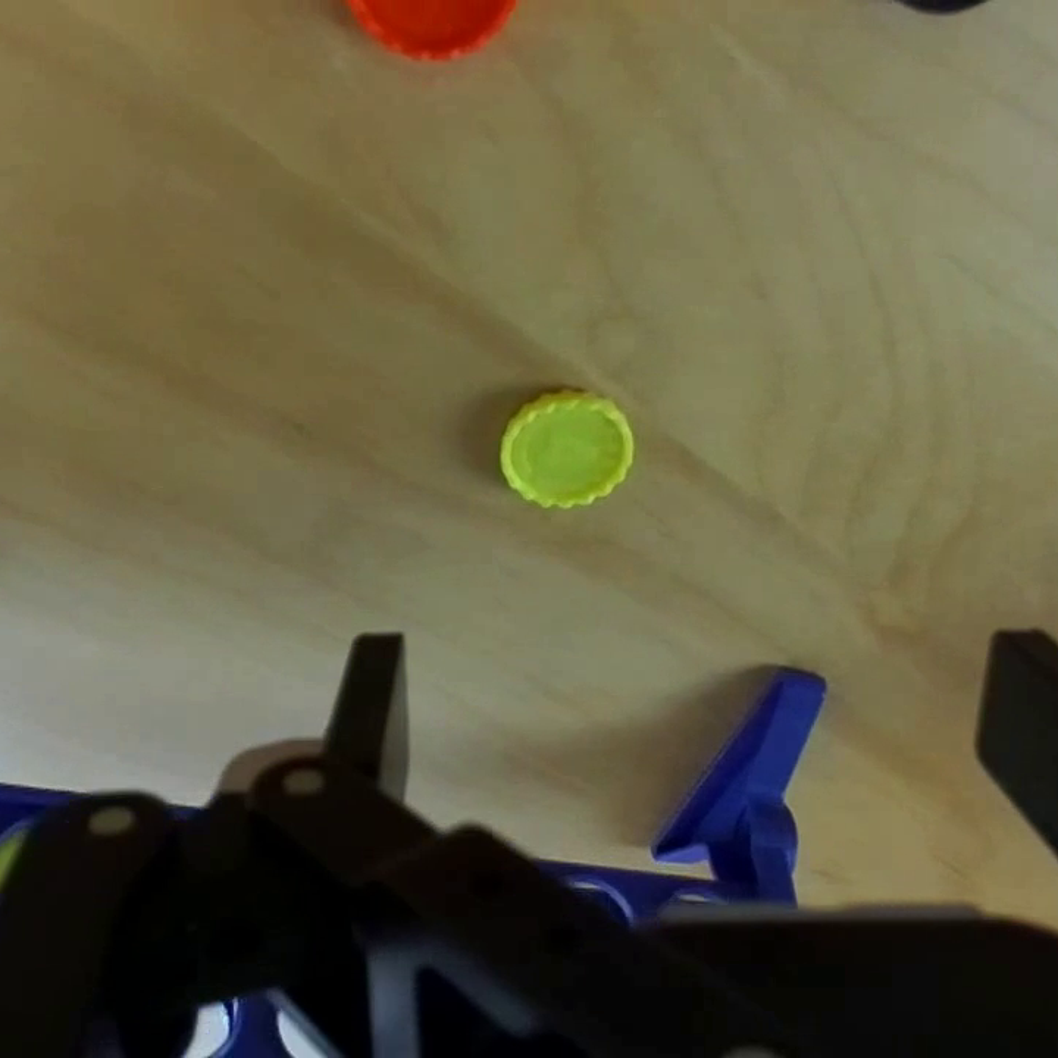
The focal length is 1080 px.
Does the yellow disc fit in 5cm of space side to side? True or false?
True
